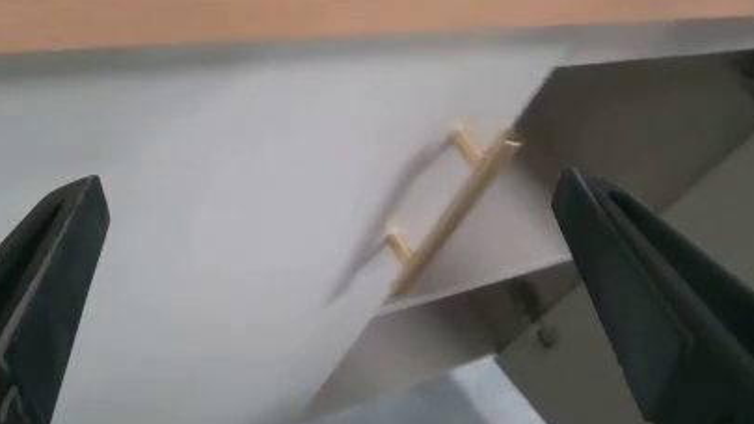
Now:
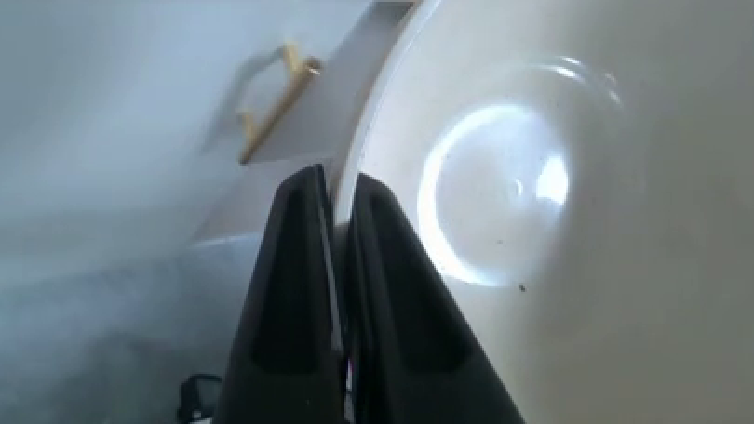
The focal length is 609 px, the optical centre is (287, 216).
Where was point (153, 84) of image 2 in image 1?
[312, 203]
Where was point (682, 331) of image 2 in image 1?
out of view
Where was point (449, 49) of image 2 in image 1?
out of view
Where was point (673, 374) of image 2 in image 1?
out of view
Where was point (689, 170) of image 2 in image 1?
out of view
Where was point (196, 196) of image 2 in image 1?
[316, 357]
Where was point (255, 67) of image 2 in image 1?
[418, 169]
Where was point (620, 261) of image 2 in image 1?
out of view
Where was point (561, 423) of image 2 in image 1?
out of view
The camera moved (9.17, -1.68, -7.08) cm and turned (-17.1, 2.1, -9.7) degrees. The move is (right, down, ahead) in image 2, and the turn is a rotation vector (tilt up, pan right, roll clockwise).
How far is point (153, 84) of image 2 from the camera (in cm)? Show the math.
In image 1: (312, 203)
Lens distortion: small
Without the rotation = (312, 203) rotated by (17.1, -2.1, 9.7) degrees = (308, 18)
Disparity in x = 308 - 153 = 155 px
Pixels from centre = 308 - 287 = 21 px
Depth = (focal length * move right - pixels from centre * move ahead) / disparity = (609 * 9.17 - 21 * (-7.08)) / 155 = (5584.53 - (-148.68)) / 155 = 5733.21 / 155 = 37.0 cm
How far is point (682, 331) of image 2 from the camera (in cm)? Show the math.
In image 1: out of view, so can't triangulate
Depth by eye: about 16.4 cm
